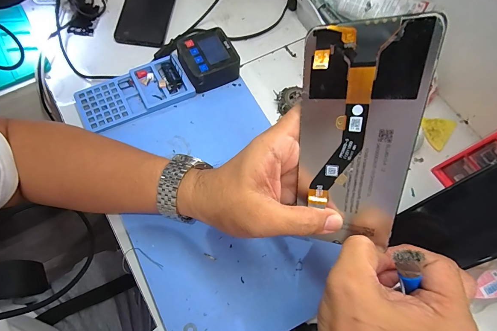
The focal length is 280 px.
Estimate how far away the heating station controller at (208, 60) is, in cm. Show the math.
Edges: (196, 31), (223, 85)
Physical size ≈ 8.2 cm
Size in the image = √((223 - 196)² + (85 - 31)²) = 60 px
Distance = focal length × physical size / size in the image = 280 × 8.2 / 60 = 38.3 cm
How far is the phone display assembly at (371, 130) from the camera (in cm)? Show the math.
Edges: (383, 18), (325, 239)
Physical size ≈ 15.9 cm
Size in the image = √((383 - 325)² + (239 - 18)²) = 228 px
Distance = focal length × physical size / size in the image = 280 × 15.9 / 228 = 19.5 cm
